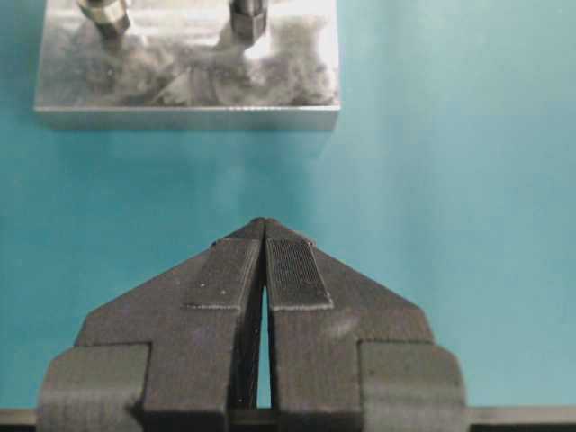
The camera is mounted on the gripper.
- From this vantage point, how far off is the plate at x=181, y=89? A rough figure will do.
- 24 cm
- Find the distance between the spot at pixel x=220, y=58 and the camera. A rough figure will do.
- 25 cm
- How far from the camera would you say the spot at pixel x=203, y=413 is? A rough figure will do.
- 7 cm
